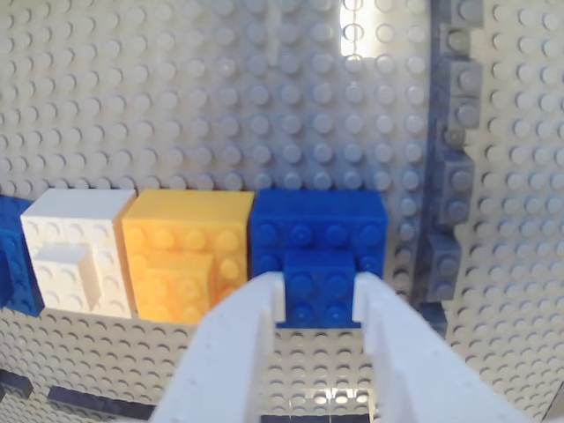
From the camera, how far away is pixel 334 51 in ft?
0.382

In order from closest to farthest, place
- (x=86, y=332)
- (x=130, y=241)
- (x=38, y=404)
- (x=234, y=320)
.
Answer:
(x=234, y=320) < (x=130, y=241) < (x=86, y=332) < (x=38, y=404)

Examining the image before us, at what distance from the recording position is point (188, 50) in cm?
11.7

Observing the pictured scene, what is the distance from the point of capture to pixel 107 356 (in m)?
0.161

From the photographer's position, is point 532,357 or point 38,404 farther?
point 38,404

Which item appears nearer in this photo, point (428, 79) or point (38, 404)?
point (428, 79)

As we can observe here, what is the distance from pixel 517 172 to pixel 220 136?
0.085 m

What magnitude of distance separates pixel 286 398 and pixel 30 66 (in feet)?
0.487

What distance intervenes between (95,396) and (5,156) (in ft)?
0.368

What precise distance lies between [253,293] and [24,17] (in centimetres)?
10.7

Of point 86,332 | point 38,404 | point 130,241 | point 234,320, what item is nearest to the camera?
point 234,320

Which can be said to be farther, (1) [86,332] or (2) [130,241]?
(1) [86,332]

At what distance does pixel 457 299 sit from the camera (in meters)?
0.148

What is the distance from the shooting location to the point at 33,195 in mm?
134

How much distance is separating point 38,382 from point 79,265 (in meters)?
0.124

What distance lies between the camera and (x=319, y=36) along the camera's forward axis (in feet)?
0.373

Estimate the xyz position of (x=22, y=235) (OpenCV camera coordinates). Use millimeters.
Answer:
(-84, 13, 116)

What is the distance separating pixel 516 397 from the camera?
0.571 feet

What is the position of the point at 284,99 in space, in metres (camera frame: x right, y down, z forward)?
(-0.006, -0.024, 0.121)

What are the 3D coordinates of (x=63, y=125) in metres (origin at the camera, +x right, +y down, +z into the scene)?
(-0.073, -0.020, 0.125)

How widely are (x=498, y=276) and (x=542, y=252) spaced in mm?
17

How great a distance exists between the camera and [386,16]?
112 millimetres

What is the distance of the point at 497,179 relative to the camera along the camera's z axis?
0.424 ft
